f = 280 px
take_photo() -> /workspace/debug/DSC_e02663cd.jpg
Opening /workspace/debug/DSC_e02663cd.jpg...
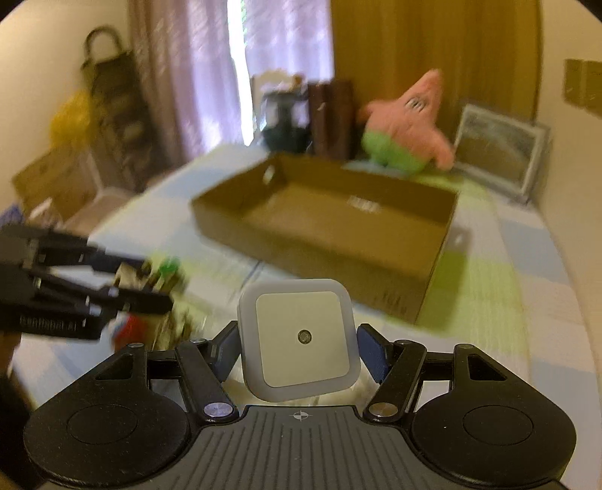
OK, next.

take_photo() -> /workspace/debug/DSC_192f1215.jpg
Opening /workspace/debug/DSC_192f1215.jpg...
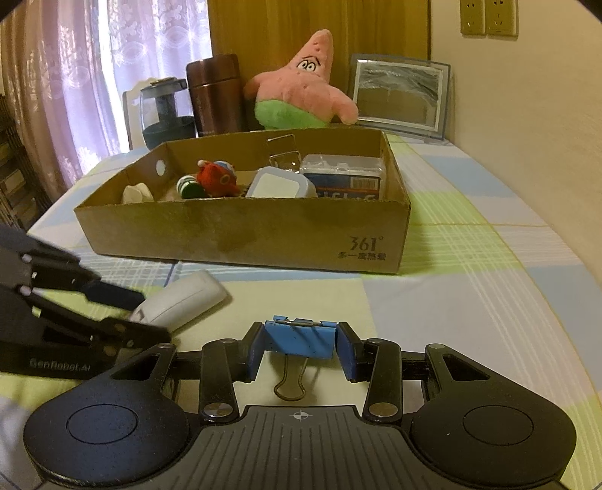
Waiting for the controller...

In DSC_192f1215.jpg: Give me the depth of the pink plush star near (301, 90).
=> 44.2 centimetres
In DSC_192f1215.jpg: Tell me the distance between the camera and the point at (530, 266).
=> 21.4 centimetres
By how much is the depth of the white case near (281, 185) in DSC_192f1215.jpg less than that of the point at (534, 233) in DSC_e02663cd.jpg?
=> 12.3 centimetres
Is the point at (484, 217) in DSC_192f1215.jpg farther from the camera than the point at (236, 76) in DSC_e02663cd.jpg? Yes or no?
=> no
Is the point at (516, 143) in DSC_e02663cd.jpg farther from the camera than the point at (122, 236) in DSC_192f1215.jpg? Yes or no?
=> yes
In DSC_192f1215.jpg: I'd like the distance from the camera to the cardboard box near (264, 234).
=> 21.4 centimetres
